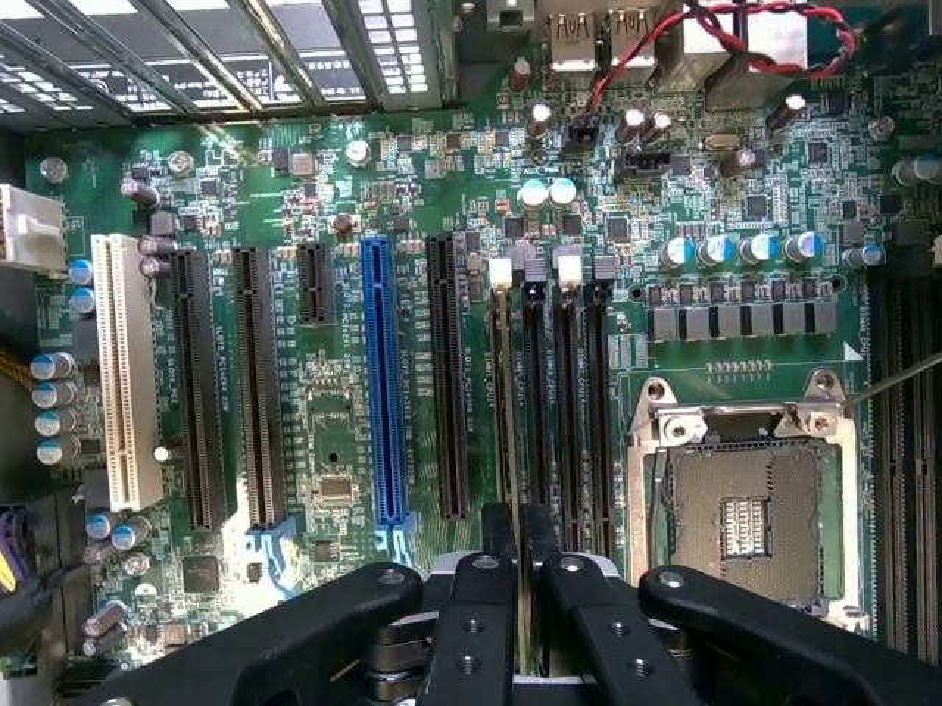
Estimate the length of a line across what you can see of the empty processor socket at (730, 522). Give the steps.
Real size ~ 5.0 cm
Endpoints: (671, 522), (819, 522)
Size in the image = 819 - 671 = 148 px
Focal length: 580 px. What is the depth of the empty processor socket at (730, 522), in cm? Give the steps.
Depth = focal length * real size / size in the image = 580 * 5.0 / 148 = 19.6 cm
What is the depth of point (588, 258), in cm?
19.0
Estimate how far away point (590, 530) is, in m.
0.191
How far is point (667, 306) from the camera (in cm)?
19.1
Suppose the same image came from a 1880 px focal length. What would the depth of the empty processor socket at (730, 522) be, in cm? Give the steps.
Depth = focal length * real size / size in the image = 1880 * 5.0 / 148 = 63.5 cm
